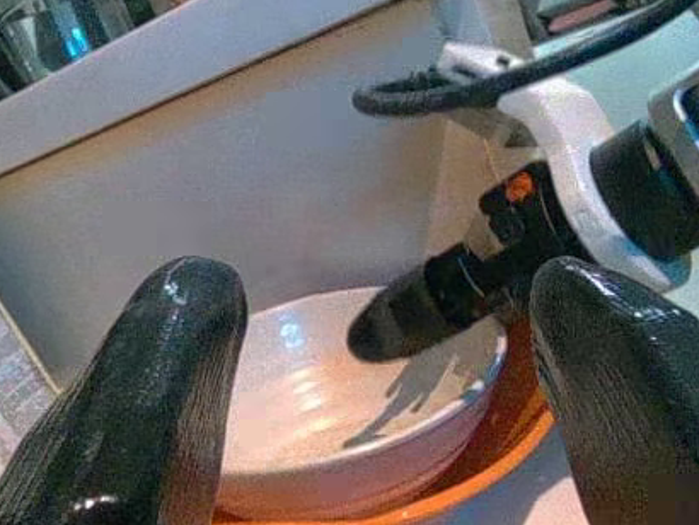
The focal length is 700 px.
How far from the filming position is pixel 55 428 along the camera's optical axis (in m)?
0.065

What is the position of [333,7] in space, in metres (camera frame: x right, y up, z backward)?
(-0.007, 0.110, -0.296)

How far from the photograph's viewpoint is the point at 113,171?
1.349 ft

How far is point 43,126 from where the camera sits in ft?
1.265

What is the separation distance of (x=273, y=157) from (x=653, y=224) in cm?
20.9

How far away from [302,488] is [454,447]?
59 millimetres

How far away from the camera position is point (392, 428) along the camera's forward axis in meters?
0.322

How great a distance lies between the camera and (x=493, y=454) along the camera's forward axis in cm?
26.2

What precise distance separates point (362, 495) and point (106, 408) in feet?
0.636

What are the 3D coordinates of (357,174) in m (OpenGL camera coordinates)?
(0.004, 0.046, -0.360)

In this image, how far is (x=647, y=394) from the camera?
0.072 m

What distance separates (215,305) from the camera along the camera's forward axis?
8.6cm

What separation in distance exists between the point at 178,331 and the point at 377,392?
0.913ft

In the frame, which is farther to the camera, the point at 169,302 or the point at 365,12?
the point at 365,12

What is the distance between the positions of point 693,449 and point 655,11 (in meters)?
0.180

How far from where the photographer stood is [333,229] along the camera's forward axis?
1.251ft

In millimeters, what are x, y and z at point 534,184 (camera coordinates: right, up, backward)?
(63, 26, -238)

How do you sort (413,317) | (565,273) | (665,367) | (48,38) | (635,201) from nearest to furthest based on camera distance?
1. (665,367)
2. (565,273)
3. (635,201)
4. (413,317)
5. (48,38)

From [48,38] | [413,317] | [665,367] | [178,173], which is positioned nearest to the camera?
[665,367]

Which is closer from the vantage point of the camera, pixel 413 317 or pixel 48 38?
pixel 413 317

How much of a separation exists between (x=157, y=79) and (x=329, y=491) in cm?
21.9

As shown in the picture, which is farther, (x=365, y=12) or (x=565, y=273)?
(x=365, y=12)

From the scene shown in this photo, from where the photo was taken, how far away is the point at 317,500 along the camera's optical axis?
0.801 ft
